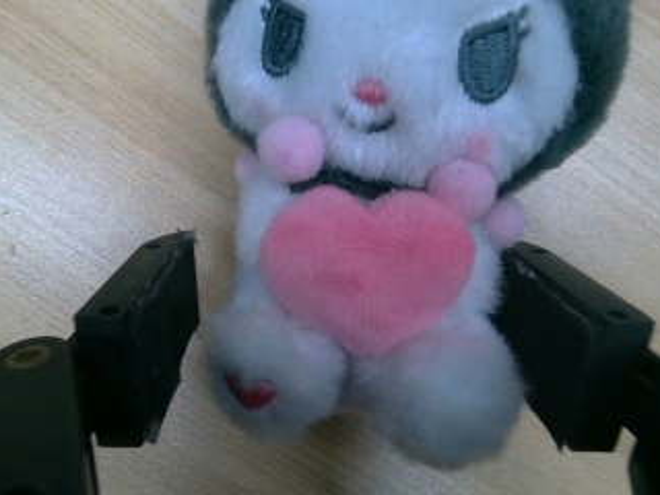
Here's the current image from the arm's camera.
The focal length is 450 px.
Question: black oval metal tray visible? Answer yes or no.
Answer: no

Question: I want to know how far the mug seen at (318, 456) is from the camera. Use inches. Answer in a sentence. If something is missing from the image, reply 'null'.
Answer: null

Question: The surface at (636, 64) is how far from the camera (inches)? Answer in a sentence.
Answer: Seen from the camera, the surface at (636, 64) lies at a depth of 4.6 inches.

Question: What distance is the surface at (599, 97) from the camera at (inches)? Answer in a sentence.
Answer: The estimated depth of the surface at (599, 97) from the camera is 2.8 inches.

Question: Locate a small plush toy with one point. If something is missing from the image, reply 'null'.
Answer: (370, 207)

